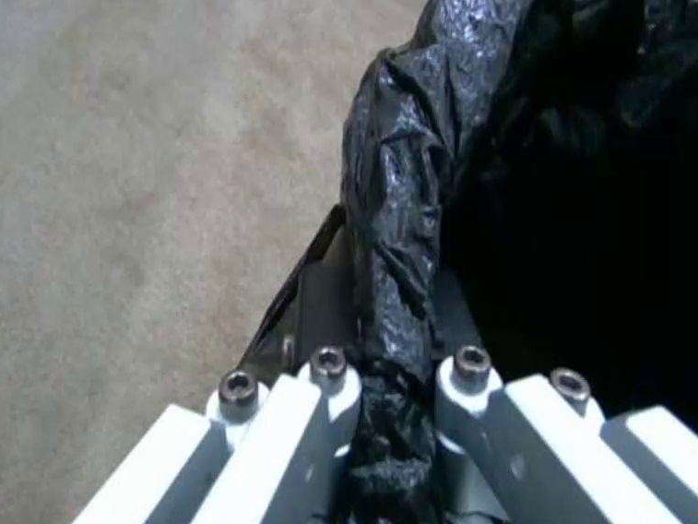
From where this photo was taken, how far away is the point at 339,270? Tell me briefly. Roughly 4.7 in.
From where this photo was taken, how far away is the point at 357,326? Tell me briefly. Roughly 4.1 in.
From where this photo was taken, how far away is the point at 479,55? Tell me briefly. Roughly 5.1 in.
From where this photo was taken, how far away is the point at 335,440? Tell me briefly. Roughly 3.5 in.
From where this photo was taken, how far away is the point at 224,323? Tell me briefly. Roughly 20.1 in.
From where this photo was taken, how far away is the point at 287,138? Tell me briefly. Roughly 28.2 in.
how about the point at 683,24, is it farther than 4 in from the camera yes
